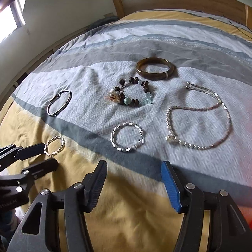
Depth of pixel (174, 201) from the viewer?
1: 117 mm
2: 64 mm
2

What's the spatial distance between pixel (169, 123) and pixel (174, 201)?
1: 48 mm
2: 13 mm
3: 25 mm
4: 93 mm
4

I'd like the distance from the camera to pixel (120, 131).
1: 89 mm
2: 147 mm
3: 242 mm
2

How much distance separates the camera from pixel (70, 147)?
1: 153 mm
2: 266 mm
1

